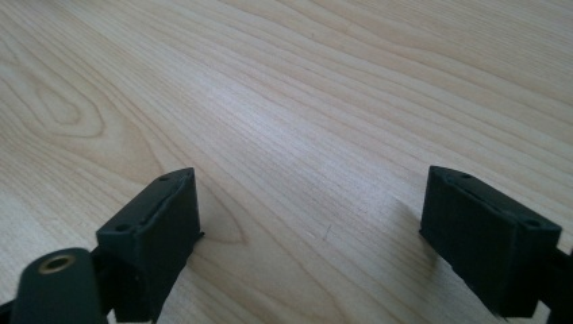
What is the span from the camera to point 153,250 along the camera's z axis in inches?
2.48

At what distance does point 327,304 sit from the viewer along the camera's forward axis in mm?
91

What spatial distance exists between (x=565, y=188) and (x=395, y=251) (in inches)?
2.88

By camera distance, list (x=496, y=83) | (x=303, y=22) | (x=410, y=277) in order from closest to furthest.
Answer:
(x=410, y=277)
(x=496, y=83)
(x=303, y=22)

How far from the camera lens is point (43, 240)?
99mm

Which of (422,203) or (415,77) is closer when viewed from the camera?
(422,203)

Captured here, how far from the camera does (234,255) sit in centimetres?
9.8

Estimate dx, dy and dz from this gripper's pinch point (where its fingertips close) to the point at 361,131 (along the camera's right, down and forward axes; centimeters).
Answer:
(2.3, -2.1, 1.0)

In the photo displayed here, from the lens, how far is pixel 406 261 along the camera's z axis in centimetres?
9.7

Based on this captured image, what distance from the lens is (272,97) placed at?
5.15 inches

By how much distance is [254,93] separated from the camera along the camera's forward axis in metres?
0.132

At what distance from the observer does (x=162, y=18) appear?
0.158 meters

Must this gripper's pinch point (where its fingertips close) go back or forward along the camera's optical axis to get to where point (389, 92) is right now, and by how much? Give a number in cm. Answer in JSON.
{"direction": "forward", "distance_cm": 2.1}

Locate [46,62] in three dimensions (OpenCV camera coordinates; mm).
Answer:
(-116, -49, 141)

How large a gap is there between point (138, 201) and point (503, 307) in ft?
0.278

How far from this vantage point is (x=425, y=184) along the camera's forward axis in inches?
4.39

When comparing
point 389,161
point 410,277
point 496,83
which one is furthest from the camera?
point 496,83

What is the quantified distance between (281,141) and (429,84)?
0.075 meters

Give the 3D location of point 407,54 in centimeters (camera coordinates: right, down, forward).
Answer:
(6.1, -5.4, 14.5)

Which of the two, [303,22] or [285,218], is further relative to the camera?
[303,22]

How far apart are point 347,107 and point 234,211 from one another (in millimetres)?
66

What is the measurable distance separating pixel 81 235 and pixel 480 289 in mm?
120

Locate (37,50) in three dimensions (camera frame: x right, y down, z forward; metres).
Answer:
(-0.123, -0.056, 0.145)

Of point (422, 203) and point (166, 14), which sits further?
point (166, 14)

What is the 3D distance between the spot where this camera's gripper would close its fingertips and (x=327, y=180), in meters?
0.007

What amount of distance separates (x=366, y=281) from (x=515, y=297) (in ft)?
0.134

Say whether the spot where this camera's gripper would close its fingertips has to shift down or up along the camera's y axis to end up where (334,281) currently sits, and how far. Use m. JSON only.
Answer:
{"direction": "down", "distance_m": 0.030}
